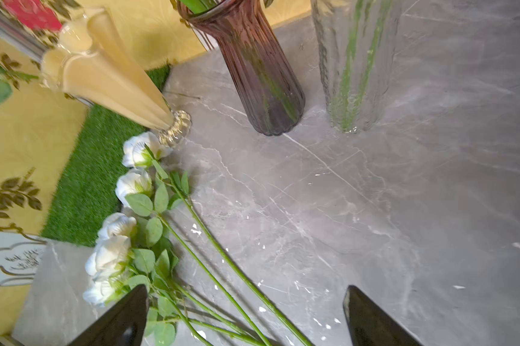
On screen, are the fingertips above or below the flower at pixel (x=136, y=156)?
below
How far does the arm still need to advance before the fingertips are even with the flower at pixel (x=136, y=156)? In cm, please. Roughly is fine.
35 centimetres
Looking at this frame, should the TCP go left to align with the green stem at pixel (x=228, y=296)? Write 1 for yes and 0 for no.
1
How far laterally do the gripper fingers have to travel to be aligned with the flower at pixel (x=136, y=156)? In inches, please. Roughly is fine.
left by 9 inches
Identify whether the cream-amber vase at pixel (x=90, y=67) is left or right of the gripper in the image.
left
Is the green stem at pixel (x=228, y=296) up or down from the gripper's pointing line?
down
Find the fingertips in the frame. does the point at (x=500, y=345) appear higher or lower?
lower
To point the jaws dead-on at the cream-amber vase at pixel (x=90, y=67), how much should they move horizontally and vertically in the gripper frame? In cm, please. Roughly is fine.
left by 21 centimetres / up by 9 centimetres
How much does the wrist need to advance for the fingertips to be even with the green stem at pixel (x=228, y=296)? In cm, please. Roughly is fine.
13 centimetres
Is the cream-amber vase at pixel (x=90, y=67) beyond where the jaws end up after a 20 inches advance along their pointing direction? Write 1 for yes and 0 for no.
0
